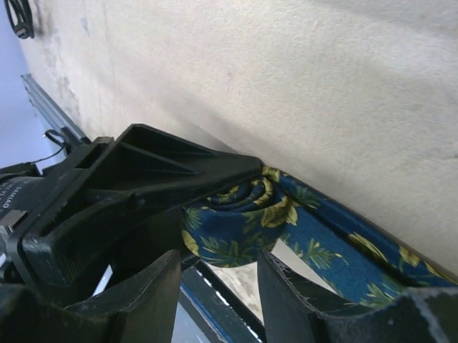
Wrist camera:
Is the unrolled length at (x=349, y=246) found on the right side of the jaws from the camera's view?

yep

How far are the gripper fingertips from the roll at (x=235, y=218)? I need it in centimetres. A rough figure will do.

roughly 2 centimeters

